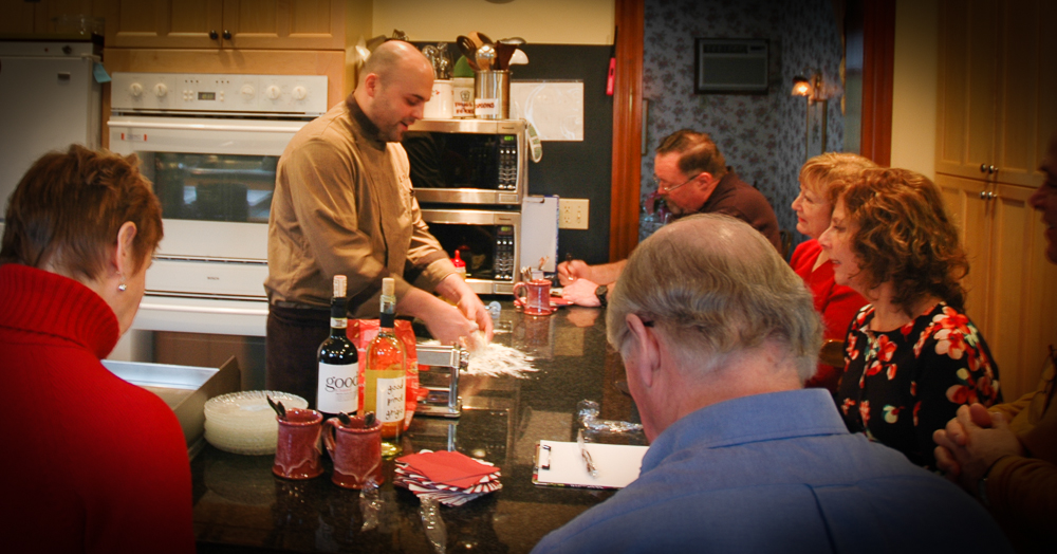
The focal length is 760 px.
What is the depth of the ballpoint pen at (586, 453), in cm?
147.0
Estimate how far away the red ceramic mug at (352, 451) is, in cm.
130.0
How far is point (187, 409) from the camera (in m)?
1.773
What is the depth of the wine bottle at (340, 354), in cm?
141.2
